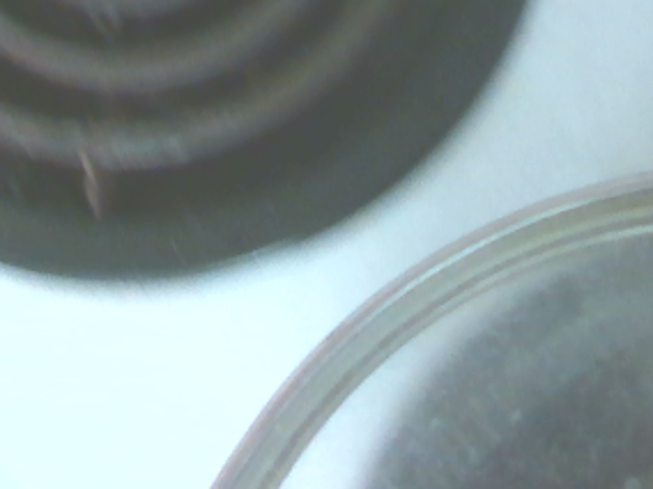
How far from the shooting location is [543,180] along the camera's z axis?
301 millimetres

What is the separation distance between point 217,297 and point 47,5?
7.7 centimetres

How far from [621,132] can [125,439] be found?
12.5cm

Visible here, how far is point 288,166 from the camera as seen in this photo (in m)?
0.305

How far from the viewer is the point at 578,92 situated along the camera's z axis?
0.304 metres

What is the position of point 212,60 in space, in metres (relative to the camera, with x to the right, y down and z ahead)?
(-0.025, -0.040, 0.305)

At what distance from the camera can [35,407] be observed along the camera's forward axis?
30.9 cm

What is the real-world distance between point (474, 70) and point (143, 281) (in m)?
0.085

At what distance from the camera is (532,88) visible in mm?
306

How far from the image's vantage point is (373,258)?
0.304 metres

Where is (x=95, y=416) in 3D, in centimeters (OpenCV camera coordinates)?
(-4.8, 3.6, 30.7)

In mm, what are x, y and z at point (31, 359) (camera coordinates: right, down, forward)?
(-62, 24, 312)

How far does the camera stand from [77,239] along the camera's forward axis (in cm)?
31.0

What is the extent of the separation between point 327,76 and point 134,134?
43mm

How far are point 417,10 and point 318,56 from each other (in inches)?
0.96

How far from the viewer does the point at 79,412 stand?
1.009 ft

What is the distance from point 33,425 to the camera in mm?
308
